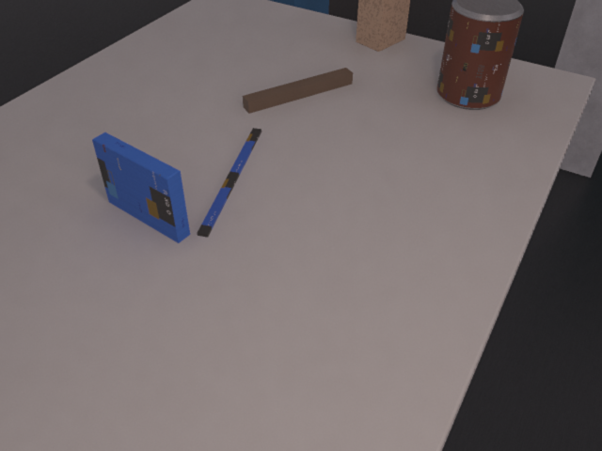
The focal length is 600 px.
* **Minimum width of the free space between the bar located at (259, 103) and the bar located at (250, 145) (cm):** 3.5
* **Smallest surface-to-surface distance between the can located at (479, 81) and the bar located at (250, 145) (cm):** 21.4
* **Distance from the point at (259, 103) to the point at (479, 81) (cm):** 24.2
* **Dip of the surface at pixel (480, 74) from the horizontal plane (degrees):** 90
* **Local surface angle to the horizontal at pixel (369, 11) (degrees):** 90
